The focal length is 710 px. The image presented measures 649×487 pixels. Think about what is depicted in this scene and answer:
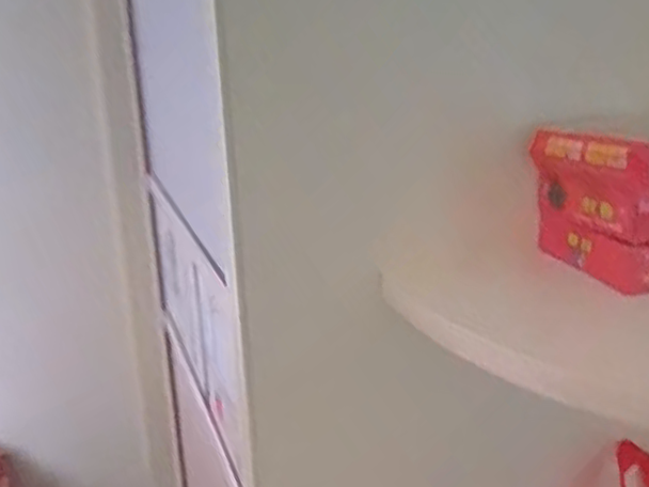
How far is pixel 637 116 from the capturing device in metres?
0.682

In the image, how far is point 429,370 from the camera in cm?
72.3

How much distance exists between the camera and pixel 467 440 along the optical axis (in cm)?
73.8

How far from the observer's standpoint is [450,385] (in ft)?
2.391

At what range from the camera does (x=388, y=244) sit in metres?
0.645

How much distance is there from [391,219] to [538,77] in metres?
0.194

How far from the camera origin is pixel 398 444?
0.740 m

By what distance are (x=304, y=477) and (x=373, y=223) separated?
0.289 metres

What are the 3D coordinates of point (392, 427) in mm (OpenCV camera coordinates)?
(71, 192, 736)

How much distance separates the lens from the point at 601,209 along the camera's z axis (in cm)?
47.7

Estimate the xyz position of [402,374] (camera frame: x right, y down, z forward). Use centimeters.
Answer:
(8.0, 13.4, 72.0)

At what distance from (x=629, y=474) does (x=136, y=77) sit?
931mm

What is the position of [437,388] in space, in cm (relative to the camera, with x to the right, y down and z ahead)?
(11.7, 15.0, 73.0)

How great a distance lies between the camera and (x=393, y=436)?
0.738m

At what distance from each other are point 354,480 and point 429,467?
0.080 meters

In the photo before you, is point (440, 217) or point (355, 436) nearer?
point (440, 217)

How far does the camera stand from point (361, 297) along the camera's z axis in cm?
66.7

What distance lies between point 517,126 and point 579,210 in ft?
0.597

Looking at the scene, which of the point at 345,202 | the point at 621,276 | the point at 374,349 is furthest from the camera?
the point at 374,349

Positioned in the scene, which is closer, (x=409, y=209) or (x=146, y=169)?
(x=409, y=209)

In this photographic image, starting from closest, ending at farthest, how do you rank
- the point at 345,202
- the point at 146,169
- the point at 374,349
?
the point at 345,202, the point at 374,349, the point at 146,169

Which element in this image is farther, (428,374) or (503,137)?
(428,374)

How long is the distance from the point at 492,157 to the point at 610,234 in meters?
0.203
